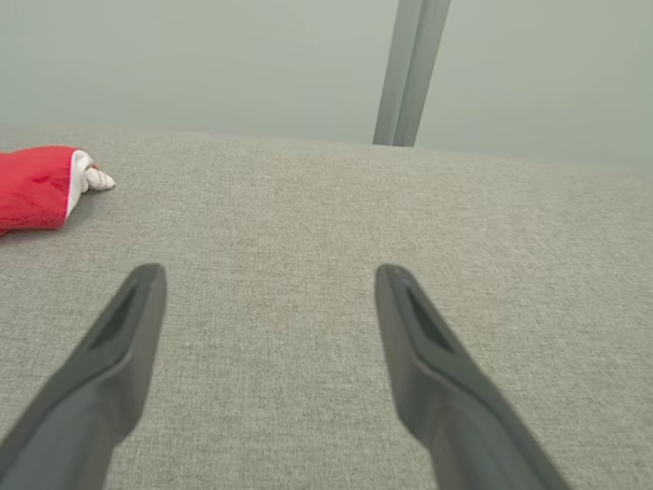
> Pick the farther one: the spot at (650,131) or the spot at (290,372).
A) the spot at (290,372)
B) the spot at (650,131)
B
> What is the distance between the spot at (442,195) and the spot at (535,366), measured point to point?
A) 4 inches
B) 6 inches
B
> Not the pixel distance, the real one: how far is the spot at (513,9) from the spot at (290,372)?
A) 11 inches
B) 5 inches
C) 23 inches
C
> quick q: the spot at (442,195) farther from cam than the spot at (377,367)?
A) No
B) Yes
B
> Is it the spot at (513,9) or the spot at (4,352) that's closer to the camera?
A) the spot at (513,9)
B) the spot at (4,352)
B
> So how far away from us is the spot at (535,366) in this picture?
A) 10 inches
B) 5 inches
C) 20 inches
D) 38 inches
A
